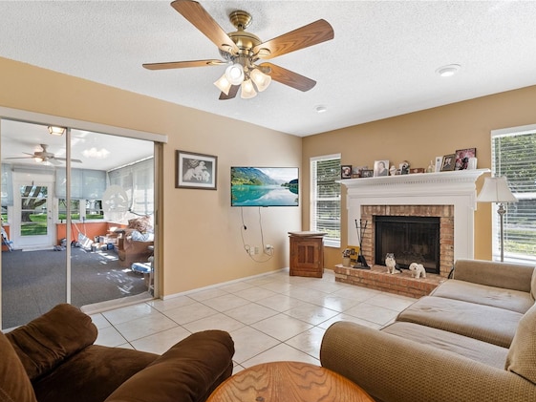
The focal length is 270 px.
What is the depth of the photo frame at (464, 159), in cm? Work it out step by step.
Endpoints: (465, 148), (465, 168)
Physical span ~ 25.0 cm
Span in pixels = 168 - 148 = 20 px
Distance from the camera = focal length * physical span / span in pixels = 270 * 25.0 / 20 = 337.5 cm
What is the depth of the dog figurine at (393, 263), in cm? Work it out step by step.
Endpoints: (389, 253), (394, 273)
Physical span ~ 29.7 cm
Span in pixels = sqrt((394 - 389)**2 + (273 - 253)**2) = 21 px
Distance from the camera = focal length * physical span / span in pixels = 270 * 29.7 / 21 = 381.9 cm
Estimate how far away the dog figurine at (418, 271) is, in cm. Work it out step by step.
Endpoints: (409, 270), (425, 270)
Physical span ~ 21.2 cm
Span in pixels = 425 - 409 = 16 px
Distance from the camera = focal length * physical span / span in pixels = 270 * 21.2 / 16 = 357.8 cm
